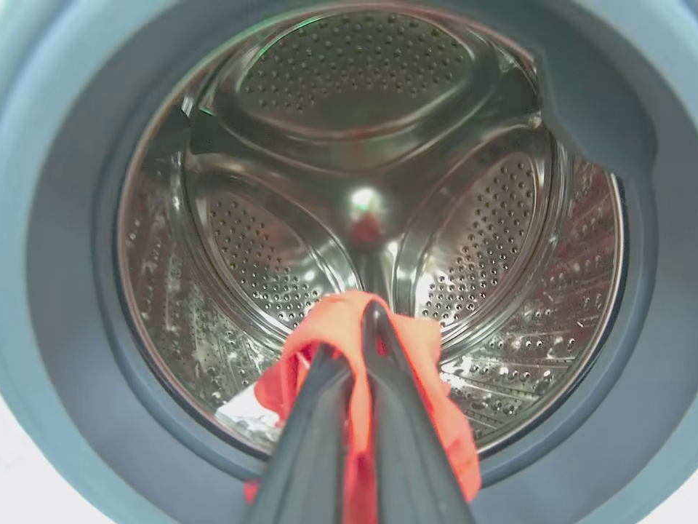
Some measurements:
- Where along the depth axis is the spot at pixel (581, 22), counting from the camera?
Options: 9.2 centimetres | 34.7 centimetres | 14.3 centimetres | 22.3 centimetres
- 9.2 centimetres
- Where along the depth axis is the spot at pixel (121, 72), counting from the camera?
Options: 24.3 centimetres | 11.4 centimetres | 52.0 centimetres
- 11.4 centimetres
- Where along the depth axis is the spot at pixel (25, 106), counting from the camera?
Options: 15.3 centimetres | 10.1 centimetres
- 10.1 centimetres
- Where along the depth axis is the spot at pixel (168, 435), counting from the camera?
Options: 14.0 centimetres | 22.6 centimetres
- 22.6 centimetres
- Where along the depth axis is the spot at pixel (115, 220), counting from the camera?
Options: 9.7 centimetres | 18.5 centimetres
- 18.5 centimetres
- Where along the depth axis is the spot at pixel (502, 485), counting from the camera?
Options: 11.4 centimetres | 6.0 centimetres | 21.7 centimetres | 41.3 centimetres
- 21.7 centimetres
